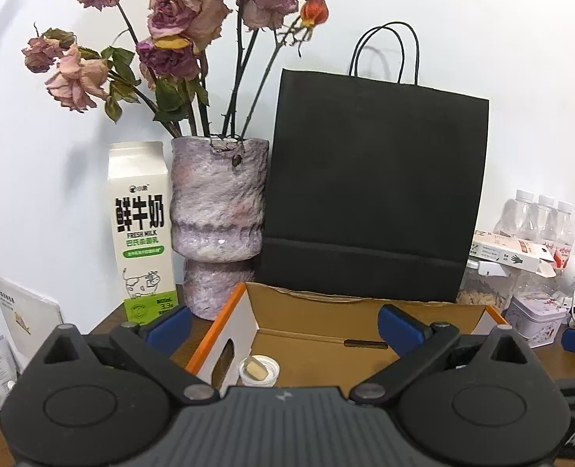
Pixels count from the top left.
Along the camera's viewing axis, the point at (186, 297) is 39.0 cm out.
The point at (387, 73) lies at roughly 37.3 cm from the camera.
Between the point at (301, 27) and the point at (433, 110), the one closer to the camera is the point at (301, 27).
